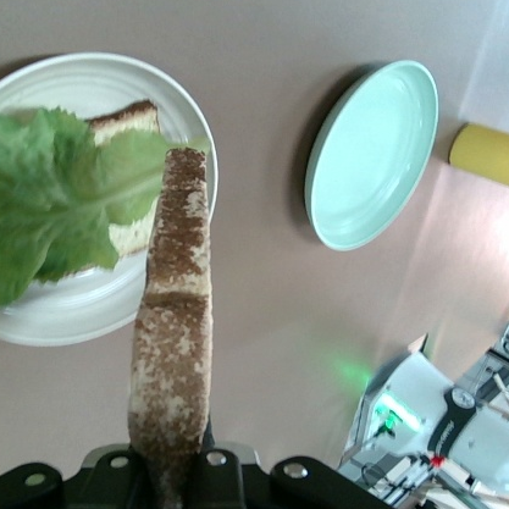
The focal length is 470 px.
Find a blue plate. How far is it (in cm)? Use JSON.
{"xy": [376, 137], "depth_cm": 49.9}
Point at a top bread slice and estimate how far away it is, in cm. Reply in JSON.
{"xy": [128, 239], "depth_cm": 34.9}
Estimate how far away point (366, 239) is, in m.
0.537
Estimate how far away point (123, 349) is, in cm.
41.6
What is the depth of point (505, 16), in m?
0.565
